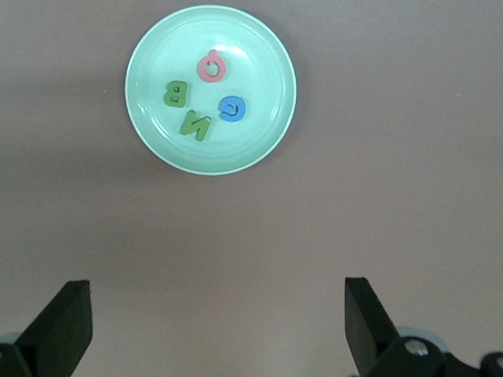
How far would the fingers have to move in a straight line to touch the green plate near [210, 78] (cm)?

37.1

how much do we shift the wrist sideways to center the fingers on the green N-shaped letter near [193, 125]
Measure in cm.

5.1 to the left

In gripper-forward terms, how far away is the green N-shaped letter near [193, 125] from the tips (cm)?

36.7

